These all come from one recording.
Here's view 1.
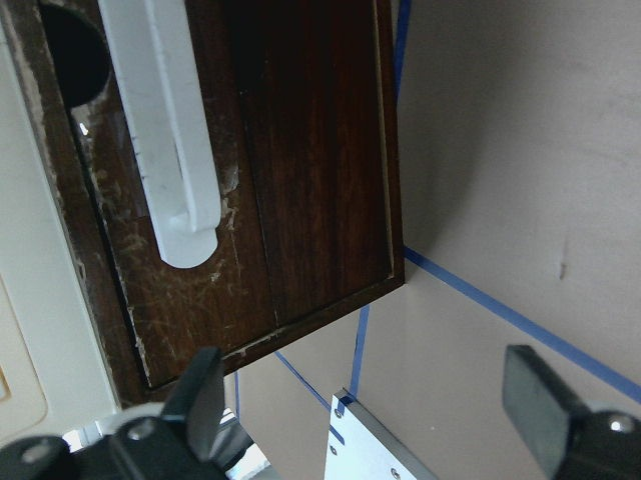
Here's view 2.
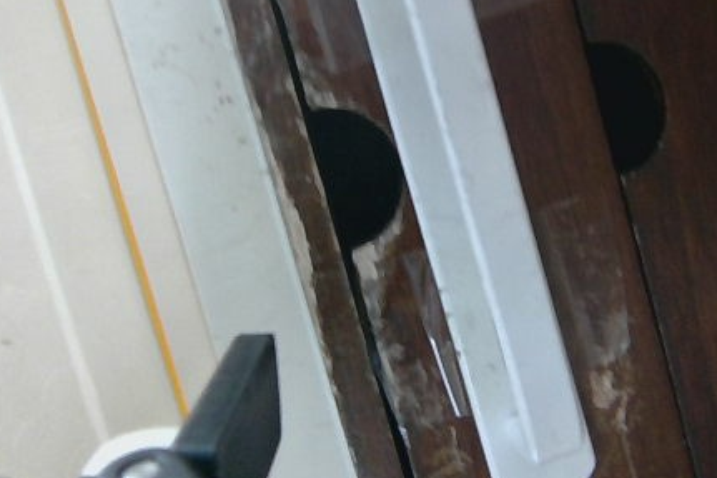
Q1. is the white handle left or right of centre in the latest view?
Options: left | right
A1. right

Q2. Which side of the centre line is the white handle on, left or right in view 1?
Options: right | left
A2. left

